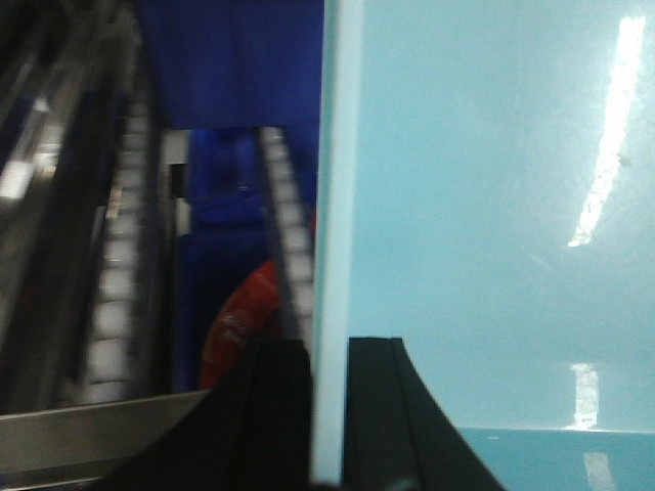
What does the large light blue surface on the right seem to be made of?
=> Smooth, shiny plastic
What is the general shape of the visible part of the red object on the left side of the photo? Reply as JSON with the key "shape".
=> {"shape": "curved"}
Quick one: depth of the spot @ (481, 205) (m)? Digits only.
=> 0.197
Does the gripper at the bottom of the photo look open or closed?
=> Closed or nearly closed
